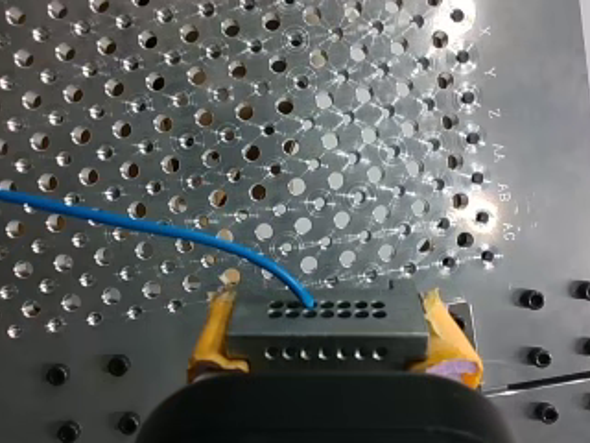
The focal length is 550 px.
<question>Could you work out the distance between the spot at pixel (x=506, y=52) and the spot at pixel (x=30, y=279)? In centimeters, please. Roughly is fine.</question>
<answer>26 centimetres</answer>
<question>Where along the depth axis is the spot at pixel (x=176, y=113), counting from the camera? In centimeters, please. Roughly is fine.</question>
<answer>28 centimetres</answer>
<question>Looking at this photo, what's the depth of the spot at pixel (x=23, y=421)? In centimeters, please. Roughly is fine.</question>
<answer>28 centimetres</answer>
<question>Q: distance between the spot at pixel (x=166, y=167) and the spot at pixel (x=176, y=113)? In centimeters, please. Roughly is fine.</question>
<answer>3 centimetres</answer>
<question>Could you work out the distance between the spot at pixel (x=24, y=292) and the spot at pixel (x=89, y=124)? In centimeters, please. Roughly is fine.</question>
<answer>9 centimetres</answer>
